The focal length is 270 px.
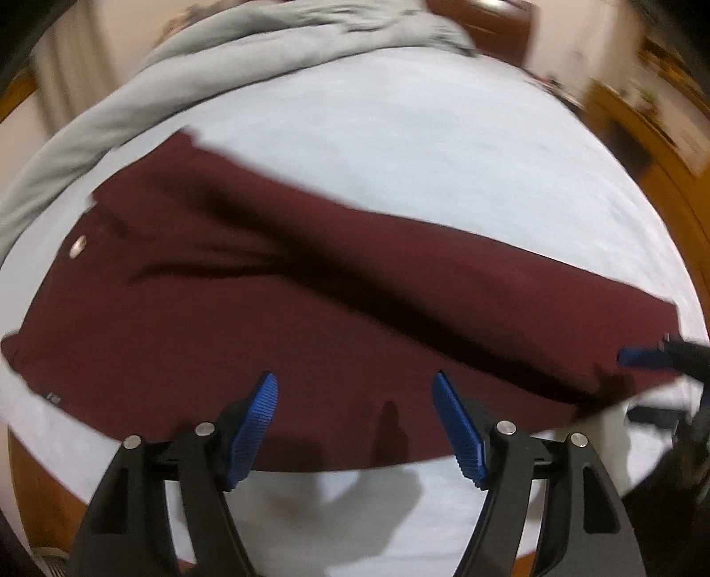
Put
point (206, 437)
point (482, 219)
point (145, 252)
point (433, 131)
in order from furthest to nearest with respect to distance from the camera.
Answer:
point (433, 131)
point (482, 219)
point (145, 252)
point (206, 437)

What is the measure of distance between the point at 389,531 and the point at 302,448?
86 millimetres

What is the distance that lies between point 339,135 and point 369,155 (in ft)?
0.22

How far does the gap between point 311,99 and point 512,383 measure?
1.735 feet

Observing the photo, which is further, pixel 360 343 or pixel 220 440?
pixel 360 343

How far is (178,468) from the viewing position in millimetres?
52

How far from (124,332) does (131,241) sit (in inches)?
3.49

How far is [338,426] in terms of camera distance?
0.507 ft

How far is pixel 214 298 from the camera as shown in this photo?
18.1 centimetres

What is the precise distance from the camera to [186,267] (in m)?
0.18

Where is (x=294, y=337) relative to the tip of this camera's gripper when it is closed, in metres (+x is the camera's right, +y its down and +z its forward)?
(-0.039, -0.012, 0.046)

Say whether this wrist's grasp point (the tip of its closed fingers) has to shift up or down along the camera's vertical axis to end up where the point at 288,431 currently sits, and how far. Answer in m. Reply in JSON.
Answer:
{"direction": "down", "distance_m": 0.044}

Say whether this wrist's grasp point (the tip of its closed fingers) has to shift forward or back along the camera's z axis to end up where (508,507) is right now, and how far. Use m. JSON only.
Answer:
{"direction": "back", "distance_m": 0.088}

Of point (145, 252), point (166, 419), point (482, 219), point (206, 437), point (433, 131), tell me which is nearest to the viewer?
point (206, 437)

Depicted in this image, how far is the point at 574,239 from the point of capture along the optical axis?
0.930 feet

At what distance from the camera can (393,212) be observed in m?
0.27

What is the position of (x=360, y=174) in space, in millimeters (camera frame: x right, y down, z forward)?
(6, -147, 293)

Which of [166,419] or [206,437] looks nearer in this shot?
[206,437]

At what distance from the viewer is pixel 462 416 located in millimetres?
82

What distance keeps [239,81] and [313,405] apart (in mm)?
642

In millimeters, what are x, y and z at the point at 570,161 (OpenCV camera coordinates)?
(476, -310, 400)

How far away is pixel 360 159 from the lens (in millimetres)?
309

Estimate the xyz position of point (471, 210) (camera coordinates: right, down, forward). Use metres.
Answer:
(0.134, -0.106, 0.284)

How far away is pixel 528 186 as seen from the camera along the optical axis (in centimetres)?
32.7

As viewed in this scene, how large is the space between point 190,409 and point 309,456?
8.3 centimetres

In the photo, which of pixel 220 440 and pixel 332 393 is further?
pixel 332 393

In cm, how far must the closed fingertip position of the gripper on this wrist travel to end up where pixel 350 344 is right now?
4.8
